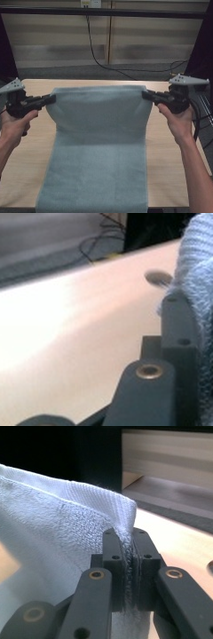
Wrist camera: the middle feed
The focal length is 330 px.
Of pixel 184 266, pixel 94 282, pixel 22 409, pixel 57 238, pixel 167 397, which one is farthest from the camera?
pixel 57 238

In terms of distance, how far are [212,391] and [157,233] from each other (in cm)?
160.2

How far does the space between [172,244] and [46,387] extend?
40.3 cm

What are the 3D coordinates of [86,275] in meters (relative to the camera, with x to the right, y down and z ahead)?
(-0.029, -0.069, 0.524)

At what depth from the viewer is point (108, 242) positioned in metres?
2.047

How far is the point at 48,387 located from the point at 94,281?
0.205 m

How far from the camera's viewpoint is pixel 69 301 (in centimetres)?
47.2

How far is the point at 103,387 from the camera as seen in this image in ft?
1.188

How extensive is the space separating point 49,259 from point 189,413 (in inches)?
70.97

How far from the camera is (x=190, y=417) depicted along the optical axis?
0.078m

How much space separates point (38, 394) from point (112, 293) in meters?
0.197

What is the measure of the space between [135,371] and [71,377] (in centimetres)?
30.3

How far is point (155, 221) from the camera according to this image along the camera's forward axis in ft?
5.142

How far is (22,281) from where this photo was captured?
64.57 inches

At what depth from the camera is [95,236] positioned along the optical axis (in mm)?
2090

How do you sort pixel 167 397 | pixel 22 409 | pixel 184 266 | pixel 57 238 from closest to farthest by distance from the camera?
pixel 167 397 → pixel 184 266 → pixel 22 409 → pixel 57 238

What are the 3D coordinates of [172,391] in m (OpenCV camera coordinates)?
(0.013, 0.014, 0.065)

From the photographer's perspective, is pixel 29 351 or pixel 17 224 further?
pixel 17 224

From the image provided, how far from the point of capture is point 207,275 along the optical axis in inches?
4.40

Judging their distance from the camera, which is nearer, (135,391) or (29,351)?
(135,391)

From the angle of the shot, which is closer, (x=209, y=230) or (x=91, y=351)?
(x=209, y=230)

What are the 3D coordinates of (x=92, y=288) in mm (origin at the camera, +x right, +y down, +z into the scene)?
(-18, -46, 498)

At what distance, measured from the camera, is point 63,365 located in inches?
14.98
